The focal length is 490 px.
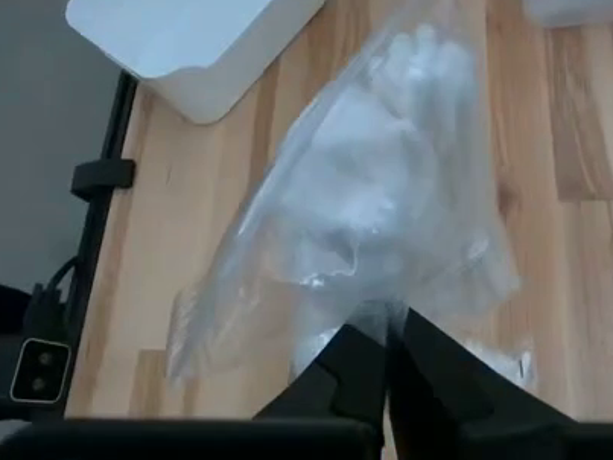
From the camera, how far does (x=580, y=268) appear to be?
0.317 m

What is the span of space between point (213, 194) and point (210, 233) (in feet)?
0.115

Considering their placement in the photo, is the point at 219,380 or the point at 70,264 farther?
the point at 70,264

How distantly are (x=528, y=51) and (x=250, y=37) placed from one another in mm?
223

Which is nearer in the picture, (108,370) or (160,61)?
(108,370)

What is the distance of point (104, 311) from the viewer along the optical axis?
1.325ft

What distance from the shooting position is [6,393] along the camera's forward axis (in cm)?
34.4

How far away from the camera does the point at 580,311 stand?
30.9 centimetres

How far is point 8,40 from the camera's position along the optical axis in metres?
1.800

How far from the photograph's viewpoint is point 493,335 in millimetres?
319

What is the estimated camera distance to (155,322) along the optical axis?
0.388m

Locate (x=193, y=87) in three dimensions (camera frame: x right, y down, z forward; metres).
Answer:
(-0.088, -0.112, 0.394)

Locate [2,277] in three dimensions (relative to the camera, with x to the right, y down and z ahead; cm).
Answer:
(-85.8, 13.6, 143.6)

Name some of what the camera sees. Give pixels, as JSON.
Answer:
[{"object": "clear bag", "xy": [359, 226]}]

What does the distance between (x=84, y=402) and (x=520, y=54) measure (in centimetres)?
43.5

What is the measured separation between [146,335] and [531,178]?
1.025ft

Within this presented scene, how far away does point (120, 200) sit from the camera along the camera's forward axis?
17.22 inches

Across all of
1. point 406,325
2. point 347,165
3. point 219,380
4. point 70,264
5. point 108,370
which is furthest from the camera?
point 70,264
